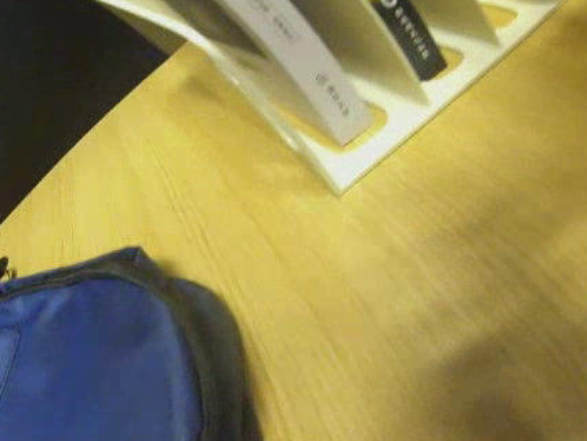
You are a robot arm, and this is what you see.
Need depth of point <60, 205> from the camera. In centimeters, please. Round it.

48 centimetres

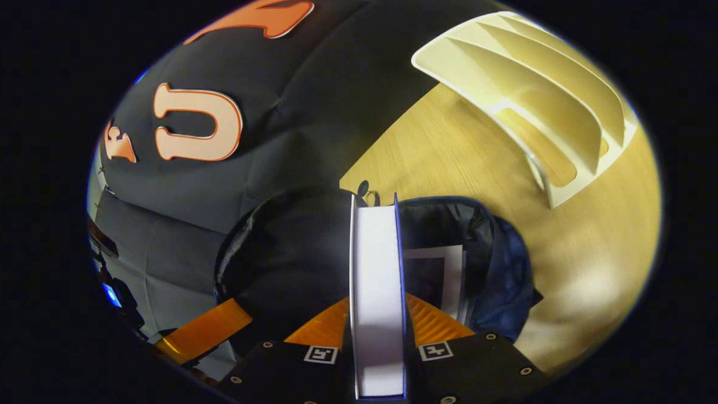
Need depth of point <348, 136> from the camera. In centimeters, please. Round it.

49 centimetres

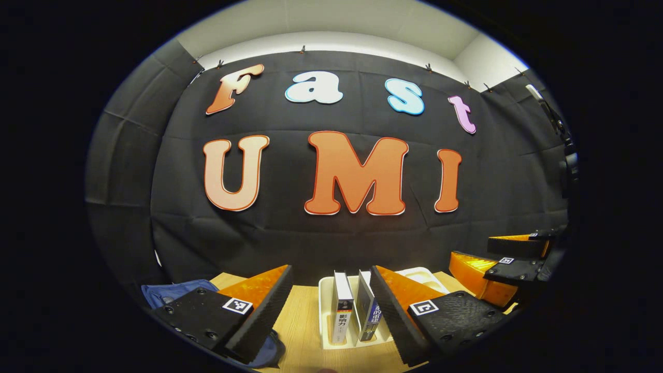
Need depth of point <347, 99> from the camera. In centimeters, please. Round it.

57 centimetres

